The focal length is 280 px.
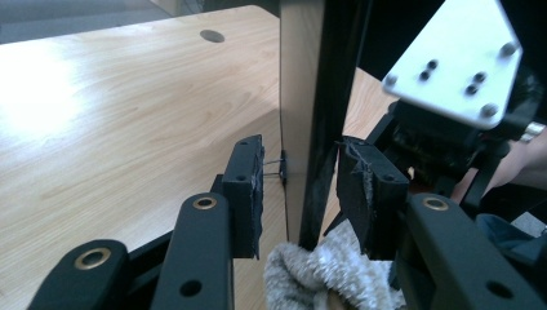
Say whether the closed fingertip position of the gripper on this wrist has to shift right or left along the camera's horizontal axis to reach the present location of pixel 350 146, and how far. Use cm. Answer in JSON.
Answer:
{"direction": "right", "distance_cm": 1.9}

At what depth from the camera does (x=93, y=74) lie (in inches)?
14.96

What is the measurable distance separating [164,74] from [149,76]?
2.5 centimetres

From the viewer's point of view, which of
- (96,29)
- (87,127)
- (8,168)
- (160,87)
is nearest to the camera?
(8,168)

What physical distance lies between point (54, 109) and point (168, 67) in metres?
0.170

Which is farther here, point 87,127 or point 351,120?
point 351,120

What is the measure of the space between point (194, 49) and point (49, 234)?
37.0cm

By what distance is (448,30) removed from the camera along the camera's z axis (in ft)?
0.455

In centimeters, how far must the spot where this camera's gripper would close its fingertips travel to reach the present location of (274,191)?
23.2

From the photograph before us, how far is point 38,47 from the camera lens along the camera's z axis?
38.2 cm

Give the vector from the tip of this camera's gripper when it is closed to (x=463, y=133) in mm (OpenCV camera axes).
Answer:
(92, -13, 37)

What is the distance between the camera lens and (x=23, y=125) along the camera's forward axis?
296 mm

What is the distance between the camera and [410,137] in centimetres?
17.5

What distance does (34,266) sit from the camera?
0.219 metres

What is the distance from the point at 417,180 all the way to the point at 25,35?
1.823 metres

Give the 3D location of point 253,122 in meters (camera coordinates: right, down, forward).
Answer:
(-0.030, -0.049, 0.416)

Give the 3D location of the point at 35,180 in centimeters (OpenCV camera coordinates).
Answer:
(-22.5, 2.4, 26.3)

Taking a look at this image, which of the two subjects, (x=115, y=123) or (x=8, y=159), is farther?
(x=115, y=123)

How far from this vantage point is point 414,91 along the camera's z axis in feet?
0.442

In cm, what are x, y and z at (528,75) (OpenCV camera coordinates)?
(12.7, -4.0, 13.9)

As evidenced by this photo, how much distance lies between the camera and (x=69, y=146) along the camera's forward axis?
29.6 cm

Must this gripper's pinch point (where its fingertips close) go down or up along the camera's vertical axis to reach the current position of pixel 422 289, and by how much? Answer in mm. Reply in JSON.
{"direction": "down", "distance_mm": 30}

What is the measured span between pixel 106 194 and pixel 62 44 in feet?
0.900

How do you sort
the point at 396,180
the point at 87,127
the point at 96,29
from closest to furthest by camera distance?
the point at 396,180
the point at 87,127
the point at 96,29

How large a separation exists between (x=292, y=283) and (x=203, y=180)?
0.199m

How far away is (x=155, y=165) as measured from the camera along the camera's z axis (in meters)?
0.314

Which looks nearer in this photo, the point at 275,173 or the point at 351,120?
the point at 275,173
